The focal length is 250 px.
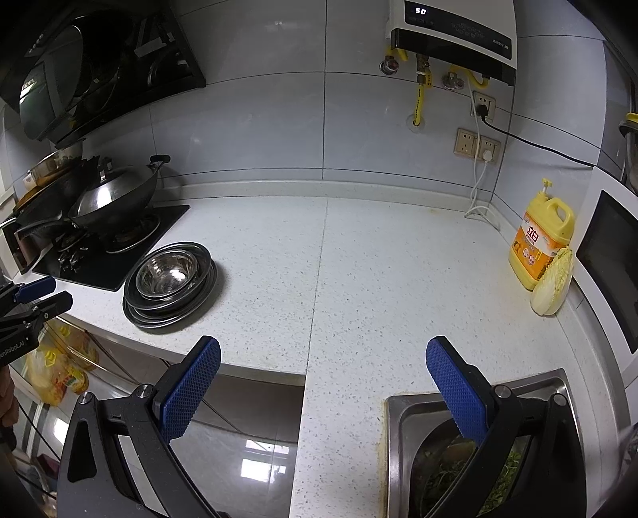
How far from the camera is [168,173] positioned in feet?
2.41

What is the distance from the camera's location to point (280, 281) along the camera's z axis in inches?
18.11

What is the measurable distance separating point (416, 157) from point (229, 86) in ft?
2.00

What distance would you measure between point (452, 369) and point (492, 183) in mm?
867

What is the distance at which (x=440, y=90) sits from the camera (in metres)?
0.51

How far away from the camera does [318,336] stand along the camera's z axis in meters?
0.37

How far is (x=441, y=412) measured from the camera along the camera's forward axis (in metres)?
0.27

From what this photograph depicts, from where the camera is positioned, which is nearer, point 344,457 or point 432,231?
point 344,457

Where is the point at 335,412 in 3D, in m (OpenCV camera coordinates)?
(0.020, 0.183, 0.277)

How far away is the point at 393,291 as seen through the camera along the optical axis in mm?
447

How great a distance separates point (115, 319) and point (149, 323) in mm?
123

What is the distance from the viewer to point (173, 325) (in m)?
0.37

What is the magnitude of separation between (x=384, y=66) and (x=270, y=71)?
0.31 m

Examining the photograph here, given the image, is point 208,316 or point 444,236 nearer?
point 208,316

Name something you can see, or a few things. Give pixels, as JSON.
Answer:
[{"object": "pale cabbage", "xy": [551, 289]}]

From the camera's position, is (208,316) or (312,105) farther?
(312,105)

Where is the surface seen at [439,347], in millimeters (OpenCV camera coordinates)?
(55, 36, 100)

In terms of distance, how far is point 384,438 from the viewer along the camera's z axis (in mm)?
246
